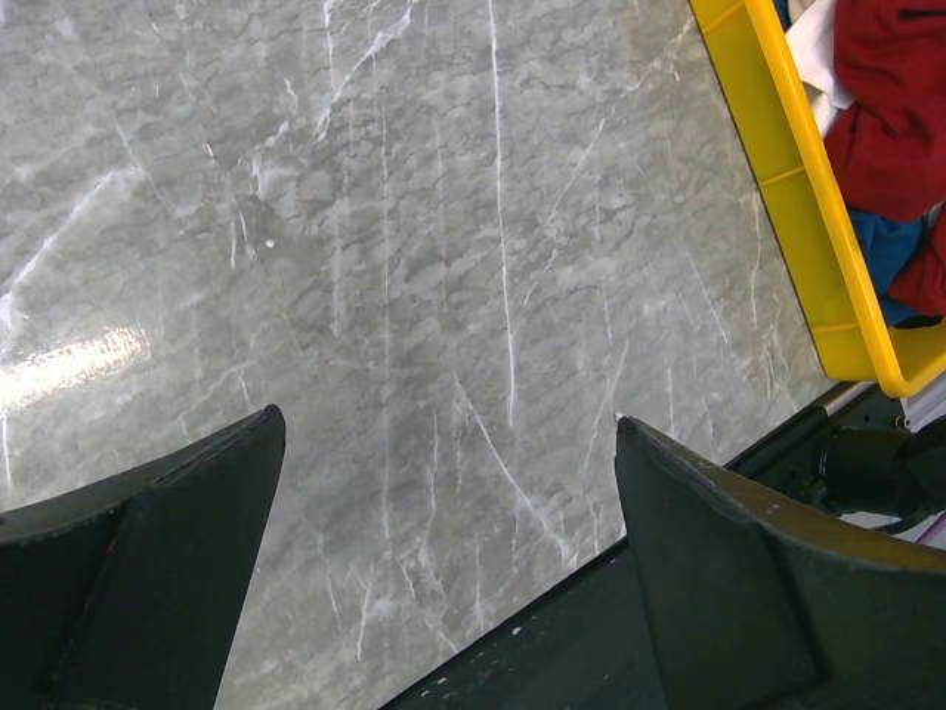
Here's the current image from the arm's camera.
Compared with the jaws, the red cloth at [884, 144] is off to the right.
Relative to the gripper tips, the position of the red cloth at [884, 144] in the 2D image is higher.
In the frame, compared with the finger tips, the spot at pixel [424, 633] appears lower.
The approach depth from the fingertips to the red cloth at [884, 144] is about 27.1 cm.
